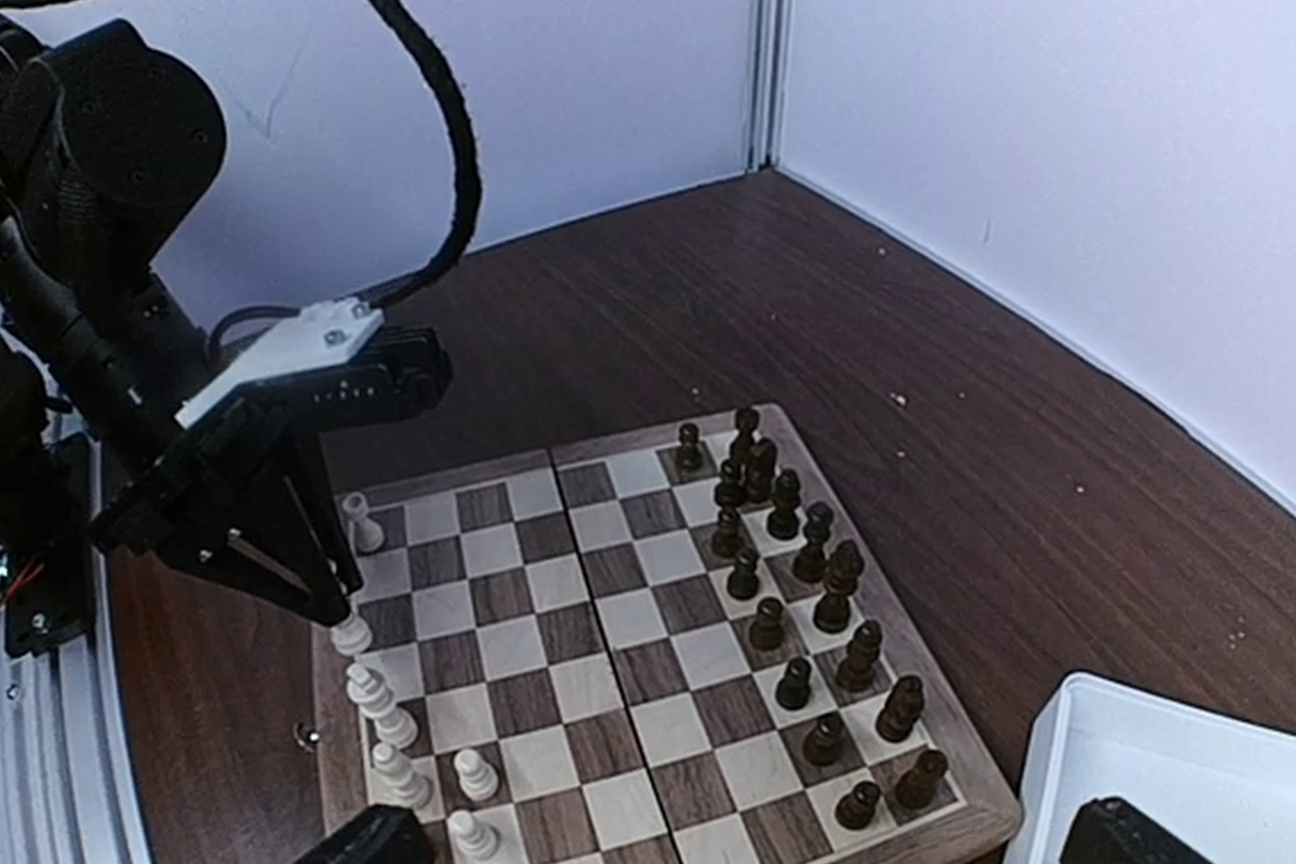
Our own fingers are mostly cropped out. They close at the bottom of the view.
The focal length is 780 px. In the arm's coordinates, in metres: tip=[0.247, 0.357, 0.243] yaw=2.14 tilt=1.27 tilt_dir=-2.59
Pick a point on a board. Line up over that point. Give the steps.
Board: pixel (549, 611)
Going straight down, the gripper lands: below the image
Error right in the image ≈ -0.083 m
Error up in the image ≈ 0.186 m
Image right, in the arm's axes = (cos(yaw), sin(yaw)) = (cos(2.14), sin(2.14)) = (-0.539, 0.842)
Image up, in the arm's axes = (-sin(yaw), cos(yaw)) = (-0.842, -0.539)
Move = error right × image right + error up × image up = -0.083 × (-0.539, 0.842) + 0.186 × (-0.842, -0.539) = (-0.112, -0.170) m
New position = tip + move = (0.247, 0.357) + (-0.112, -0.170) = (0.135, 0.187) m
Distance to move = √((-0.112)² + (-0.170)²) = 0.204 m
Lined up before the move (within 0.02 m)? 0.204 ≥ 0.02, so no
